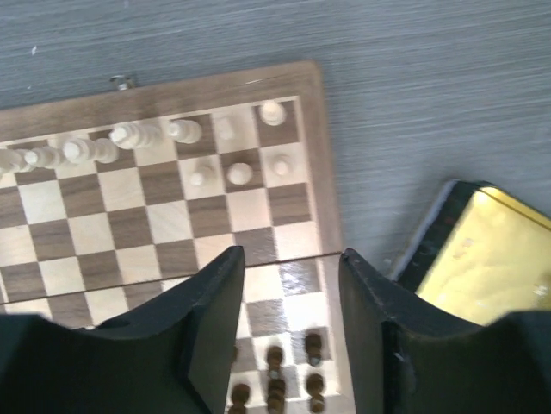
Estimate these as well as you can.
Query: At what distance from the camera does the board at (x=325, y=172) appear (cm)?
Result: 27.7 cm
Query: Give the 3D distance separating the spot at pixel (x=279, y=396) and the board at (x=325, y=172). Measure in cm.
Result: 17.9 cm
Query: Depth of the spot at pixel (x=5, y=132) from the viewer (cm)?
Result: 28.2 cm
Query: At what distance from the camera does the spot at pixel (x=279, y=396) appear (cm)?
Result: 29.2 cm
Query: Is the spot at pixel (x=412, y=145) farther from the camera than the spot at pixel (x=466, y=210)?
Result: yes
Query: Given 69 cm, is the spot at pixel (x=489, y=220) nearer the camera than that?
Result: yes
